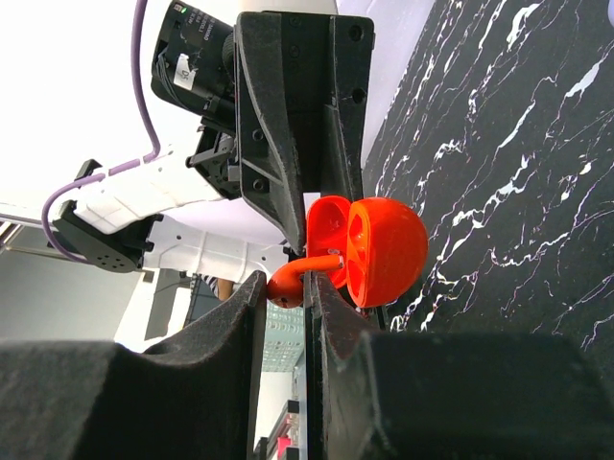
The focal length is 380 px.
Q1. Which one is deeper in the image, the surface at (x=61, y=275) or the surface at (x=521, y=217)?
A1. the surface at (x=61, y=275)

Q2. Depth to the surface at (x=111, y=134), please. (in cm)
A2. 71.1 centimeters

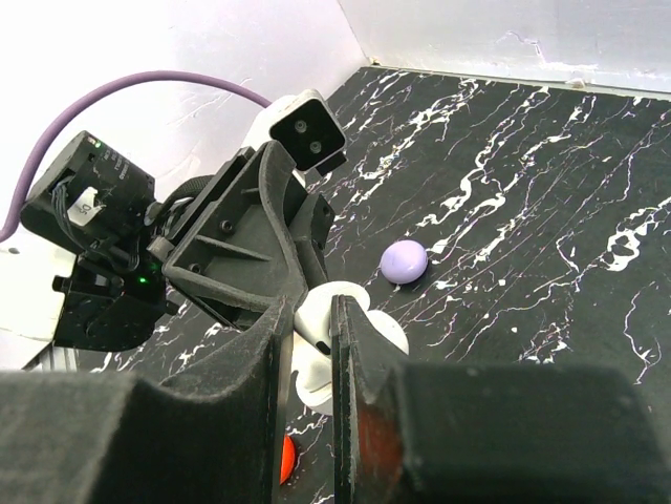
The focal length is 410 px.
Q3. Which one is deeper in the image, the surface at (x=111, y=366) or the surface at (x=600, y=24)?
A3. the surface at (x=111, y=366)

Q4. Depth to the surface at (x=219, y=99), please. (in cm)
A4. 68.8 centimeters

